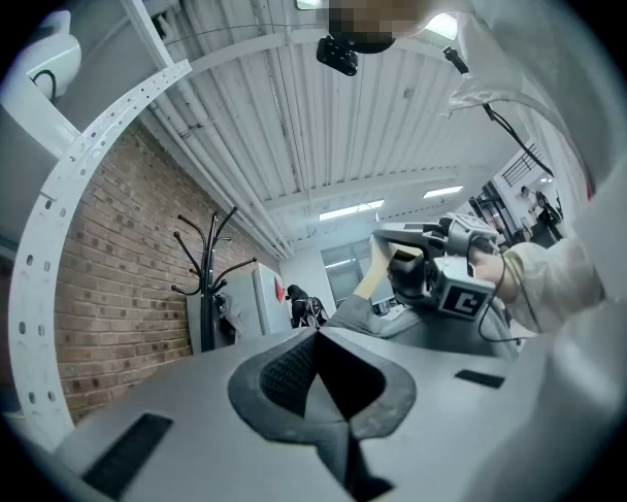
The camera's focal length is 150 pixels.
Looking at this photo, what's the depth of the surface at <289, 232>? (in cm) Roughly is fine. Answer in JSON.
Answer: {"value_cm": 368}
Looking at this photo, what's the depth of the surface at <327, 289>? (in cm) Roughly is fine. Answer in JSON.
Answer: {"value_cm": 385}
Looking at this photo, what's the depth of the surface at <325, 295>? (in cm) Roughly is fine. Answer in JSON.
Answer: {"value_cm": 382}
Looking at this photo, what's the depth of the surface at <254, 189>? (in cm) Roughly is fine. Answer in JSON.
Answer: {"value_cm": 214}
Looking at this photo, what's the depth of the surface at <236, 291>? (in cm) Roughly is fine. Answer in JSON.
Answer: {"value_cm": 84}
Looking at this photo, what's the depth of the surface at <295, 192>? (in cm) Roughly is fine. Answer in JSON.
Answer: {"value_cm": 247}
